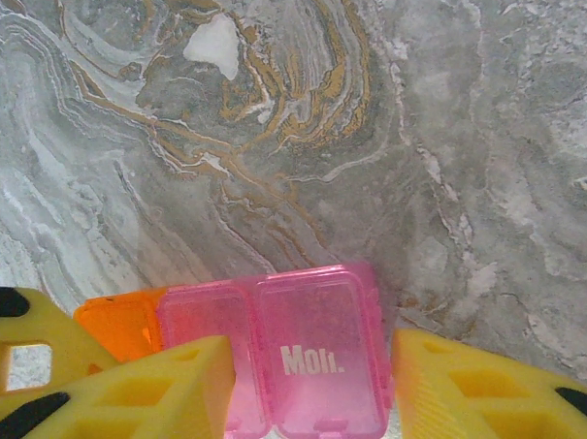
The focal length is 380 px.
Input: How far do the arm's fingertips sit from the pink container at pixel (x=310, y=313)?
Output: Roughly 1.2 cm.
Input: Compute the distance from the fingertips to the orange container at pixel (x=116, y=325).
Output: Roughly 5.3 cm.
